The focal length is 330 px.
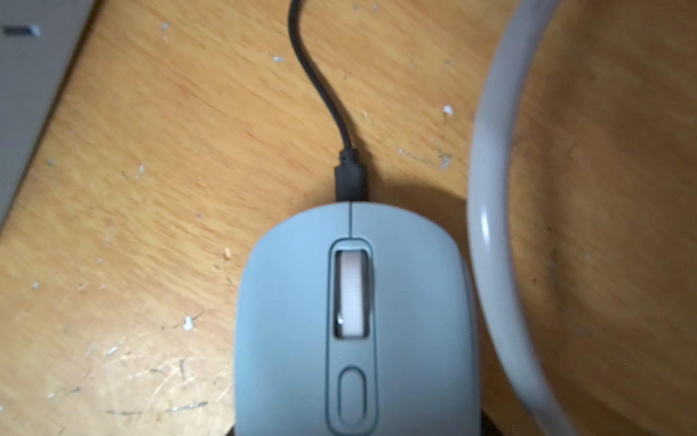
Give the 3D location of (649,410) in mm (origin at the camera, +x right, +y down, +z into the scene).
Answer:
(88, 52, 90)

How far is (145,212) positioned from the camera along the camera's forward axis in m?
0.102

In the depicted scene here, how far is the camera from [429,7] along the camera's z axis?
4.02 inches

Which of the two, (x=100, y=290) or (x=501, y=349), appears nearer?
(x=501, y=349)

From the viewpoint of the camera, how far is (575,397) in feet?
0.300

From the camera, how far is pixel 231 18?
10.5 cm

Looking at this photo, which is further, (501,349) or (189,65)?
(189,65)

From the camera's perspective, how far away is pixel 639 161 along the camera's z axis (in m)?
0.095

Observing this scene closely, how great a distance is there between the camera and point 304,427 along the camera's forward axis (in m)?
0.063

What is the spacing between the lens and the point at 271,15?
0.105 meters

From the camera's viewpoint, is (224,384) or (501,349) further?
(224,384)

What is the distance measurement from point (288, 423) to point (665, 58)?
0.138 meters

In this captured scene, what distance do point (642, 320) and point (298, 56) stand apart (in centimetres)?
12.5

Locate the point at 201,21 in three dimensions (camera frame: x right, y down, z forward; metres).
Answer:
(-0.046, -0.056, 0.106)

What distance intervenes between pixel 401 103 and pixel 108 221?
97mm

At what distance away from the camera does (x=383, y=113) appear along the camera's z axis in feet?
0.330

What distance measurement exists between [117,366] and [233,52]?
9.8 cm
